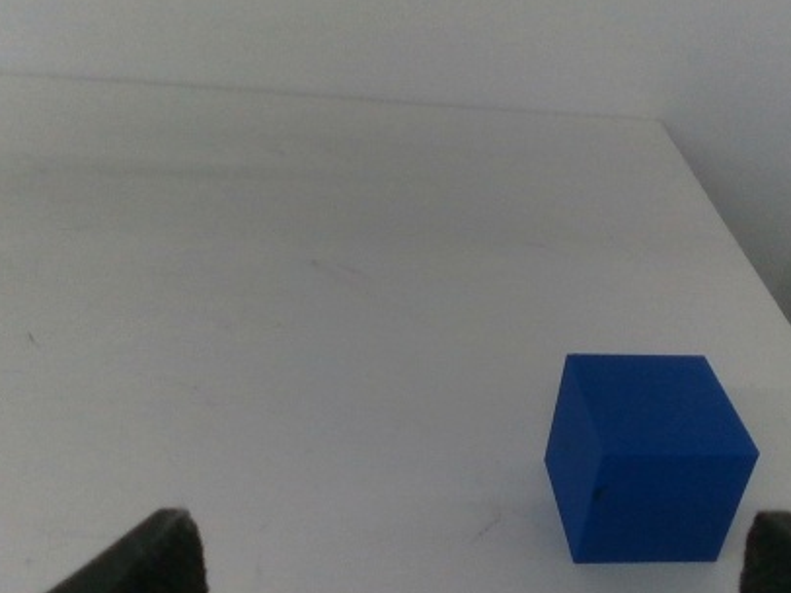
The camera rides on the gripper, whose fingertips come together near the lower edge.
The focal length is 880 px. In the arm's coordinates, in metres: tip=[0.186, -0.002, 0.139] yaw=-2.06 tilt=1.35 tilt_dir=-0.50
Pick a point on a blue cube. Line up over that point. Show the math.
Blue cube: at (653, 453)
Where the gripper would land: below the picture
Gap right in the picture: about 0.067 m
Gap up in the picture: about 0.127 m
Picture right, in the arm's axes = (cos(yaw), sin(yaw)) = (cos(-2.06), sin(-2.06)) = (-0.470, -0.883)
Picture up, in the arm's axes = (-sin(yaw), cos(yaw)) = (0.883, -0.470)
Move = gap right * picture right + gap up * picture up = 0.067 * (-0.470, -0.883) + 0.127 * (0.883, -0.470) = (0.081, -0.119) m
Goal = tip + move = (0.186, -0.002) + (0.081, -0.119) = (0.267, -0.121) m
Length of the move = sqrt(0.081^2 + (-0.119)^2) = 0.144 m
Already lined up (within 0.02 m)? 0.144 >= 0.02, so no
